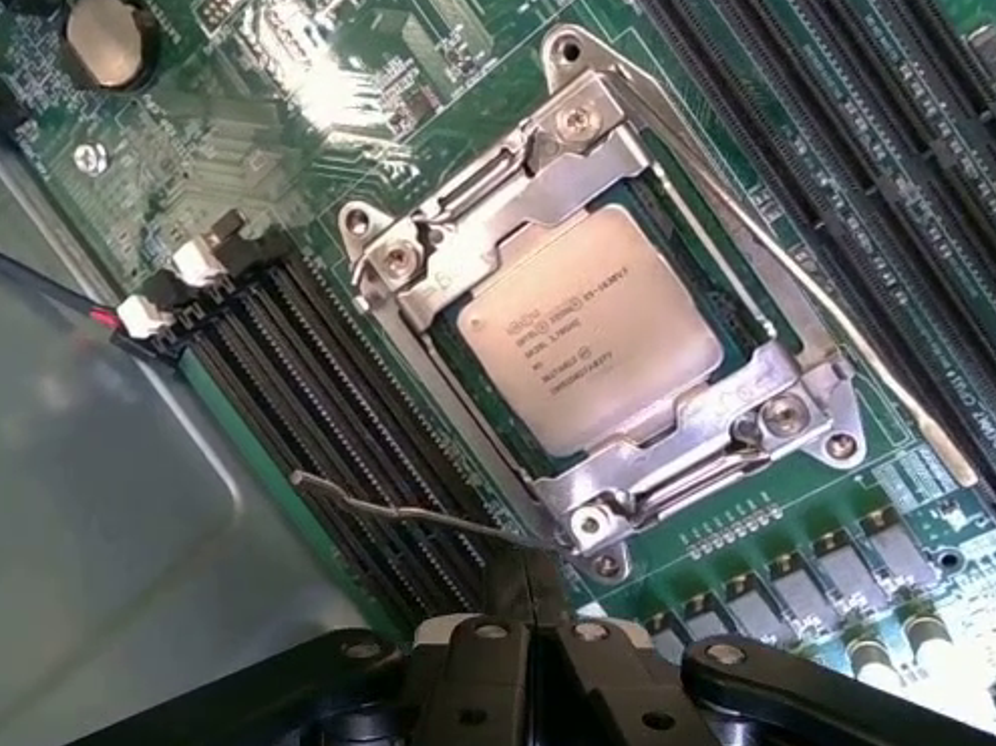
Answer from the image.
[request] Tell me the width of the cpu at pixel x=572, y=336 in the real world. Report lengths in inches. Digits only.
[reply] 1.7
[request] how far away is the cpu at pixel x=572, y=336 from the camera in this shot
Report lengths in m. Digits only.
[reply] 0.159
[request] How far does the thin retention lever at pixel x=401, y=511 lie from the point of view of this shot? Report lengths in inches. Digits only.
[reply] 7.4
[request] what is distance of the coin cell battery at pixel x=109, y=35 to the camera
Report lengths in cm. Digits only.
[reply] 17.3
